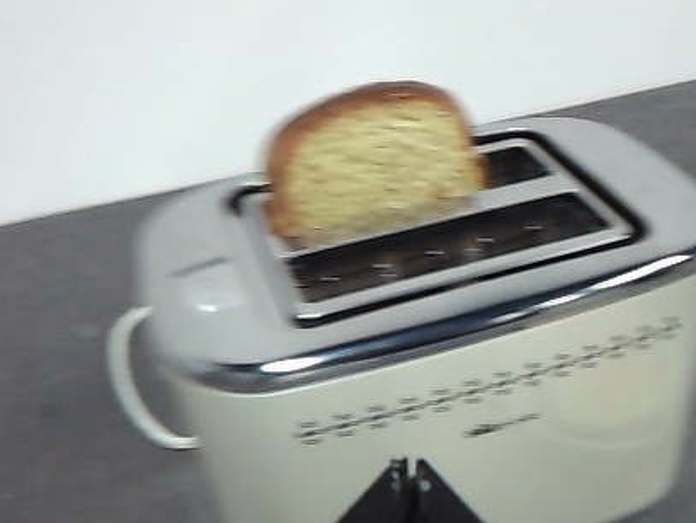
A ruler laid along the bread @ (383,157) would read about 9.4 centimetres.
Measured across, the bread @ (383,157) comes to 6.2 centimetres.
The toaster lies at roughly 29.1 centimetres from the camera.
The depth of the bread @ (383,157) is 34.8 centimetres.
